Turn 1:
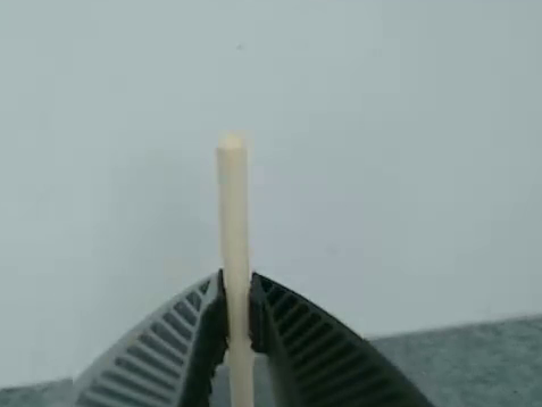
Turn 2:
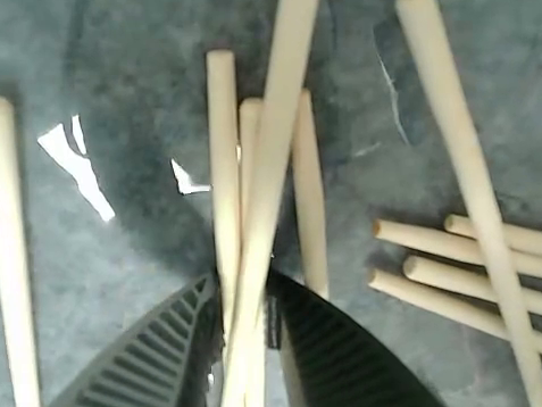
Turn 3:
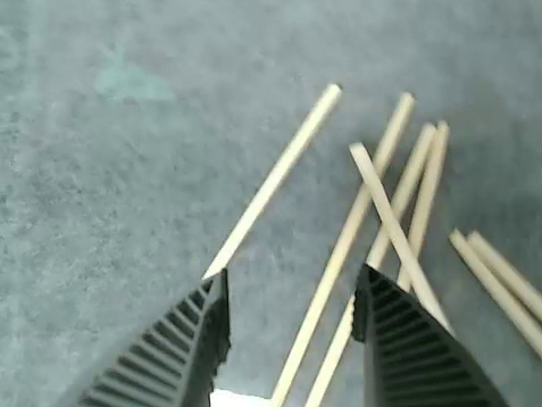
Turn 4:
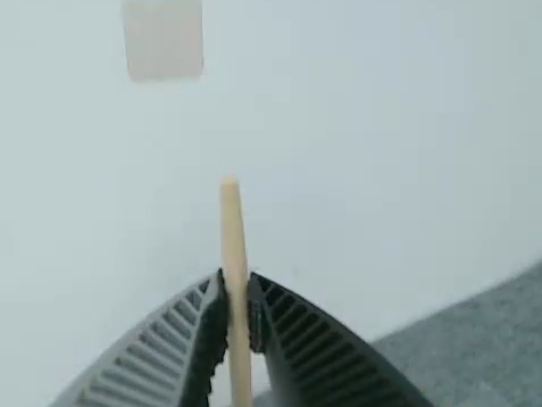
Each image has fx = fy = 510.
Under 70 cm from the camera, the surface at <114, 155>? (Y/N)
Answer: Y
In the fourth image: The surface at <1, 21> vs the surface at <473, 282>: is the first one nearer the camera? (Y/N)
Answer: Y
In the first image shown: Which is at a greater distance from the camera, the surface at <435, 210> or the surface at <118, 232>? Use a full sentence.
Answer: Comparing the surface at <435, 210> with the surface at <118, 232>, the object at greater depth is the surface at <435, 210>.
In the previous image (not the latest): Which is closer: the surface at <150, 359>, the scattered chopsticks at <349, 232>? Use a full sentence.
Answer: Between the surface at <150, 359> and the scattered chopsticks at <349, 232>, the lens is nearest to the surface at <150, 359>.
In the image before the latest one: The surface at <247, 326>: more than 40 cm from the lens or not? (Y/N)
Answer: N
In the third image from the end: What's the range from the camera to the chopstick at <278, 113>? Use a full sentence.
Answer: The chopstick at <278, 113> sits 9.0 cm from the camera.
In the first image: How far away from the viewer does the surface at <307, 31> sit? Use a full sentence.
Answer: The camera sees the surface at <307, 31> at a depth of 31.8 cm.
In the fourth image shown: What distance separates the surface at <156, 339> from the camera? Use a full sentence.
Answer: The scene depth at the surface at <156, 339> is 10.0 cm.
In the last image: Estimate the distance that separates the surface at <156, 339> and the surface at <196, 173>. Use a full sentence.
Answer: The distance from the surface at <156, 339> to the surface at <196, 173> is 30.6 cm.
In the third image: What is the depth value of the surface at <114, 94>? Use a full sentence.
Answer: Seen from the camera, the surface at <114, 94> lies at a depth of 23.9 cm.
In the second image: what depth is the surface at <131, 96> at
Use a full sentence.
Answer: In camera coordinates, the surface at <131, 96> has a depth of 8.8 cm.
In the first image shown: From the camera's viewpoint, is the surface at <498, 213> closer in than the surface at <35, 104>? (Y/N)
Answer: N
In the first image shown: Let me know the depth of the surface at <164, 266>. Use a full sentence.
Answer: Measured from the camera, the surface at <164, 266> is 38.7 cm away.
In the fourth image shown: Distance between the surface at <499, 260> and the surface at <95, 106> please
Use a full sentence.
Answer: The vector from the surface at <499, 260> to the surface at <95, 106> has a length of 52.4 cm.
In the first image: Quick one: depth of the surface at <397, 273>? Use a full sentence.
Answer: Relative to the camera, the surface at <397, 273> sits at a depth of 48.9 cm.
